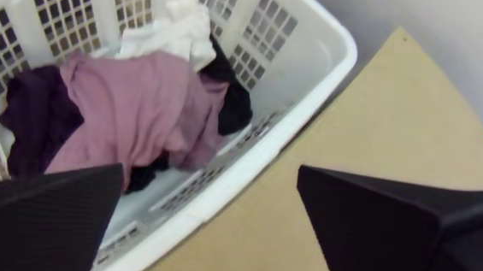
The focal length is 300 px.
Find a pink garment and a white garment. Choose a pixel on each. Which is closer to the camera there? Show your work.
Pink garment: at (149, 105), depth ≈ 35.5 cm
White garment: at (177, 32), depth ≈ 51.7 cm
Comparison: 35.5 < 51.7
Closer to the camera: pink garment
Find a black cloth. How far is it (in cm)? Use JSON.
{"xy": [43, 118], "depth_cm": 37.6}
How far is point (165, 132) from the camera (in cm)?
35.3
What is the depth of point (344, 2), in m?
0.559
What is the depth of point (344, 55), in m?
0.383
